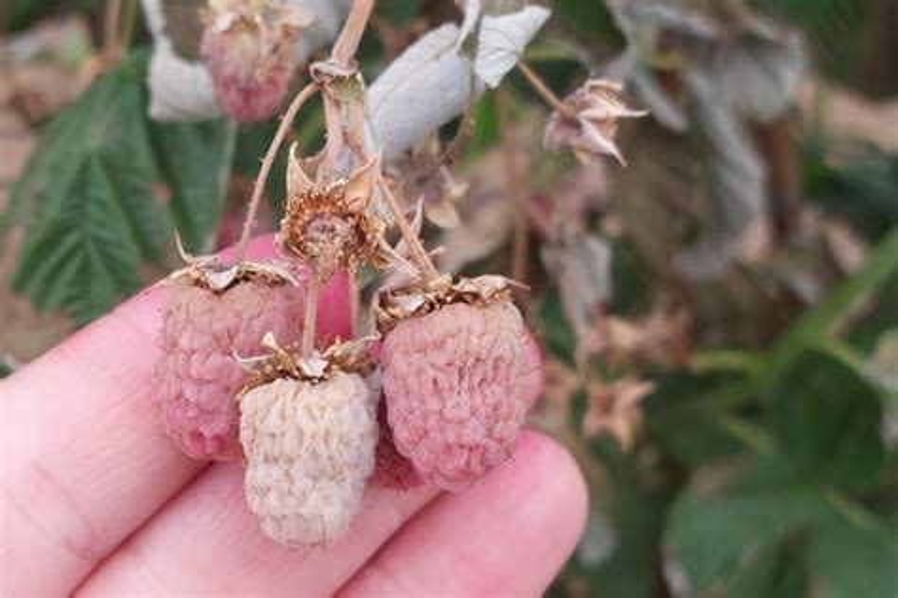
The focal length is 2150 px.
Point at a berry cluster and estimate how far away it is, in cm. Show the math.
Position in the image: (336, 383)
Opposite edges: (161, 341), (521, 383)
Size in the image = √((521 − 161)² + (383 − 341)²) = 362 px
Physical size ≈ 3.8 cm
Depth = focal length × physical size / size in the image = 2150 × 3.8 / 362 = 22.6 cm
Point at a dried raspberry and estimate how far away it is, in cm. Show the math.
Position in the image: (455, 390)
Opposite edges: (444, 489), (468, 305)
Size in the image = √((468 − 444)² + (489 − 305)²) = 186 px
Physical size ≈ 1.9 cm
Depth = focal length × physical size / size in the image = 2150 × 1.9 / 186 = 22.0 cm
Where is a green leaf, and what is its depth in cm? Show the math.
Position in the image: (91, 201)
Opposite edges: (69, 311), (129, 59)
Size in the image = √((129 − 69)² + (311 − 59)²) = 259 px
Physical size ≈ 3.6 cm
Depth = focal length × physical size / size in the image = 2150 × 3.6 / 259 = 29.9 cm
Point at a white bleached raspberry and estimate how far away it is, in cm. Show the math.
Position in the image: (307, 455)
Opposite edges: (294, 544), (321, 381)
Size in the image = √((321 − 294)² + (544 − 381)²) = 165 px
Physical size ≈ 1.7 cm
Depth = focal length × physical size / size in the image = 2150 × 1.7 / 165 = 22.2 cm
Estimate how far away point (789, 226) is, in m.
0.387
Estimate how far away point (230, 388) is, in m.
0.229
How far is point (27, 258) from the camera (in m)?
0.292
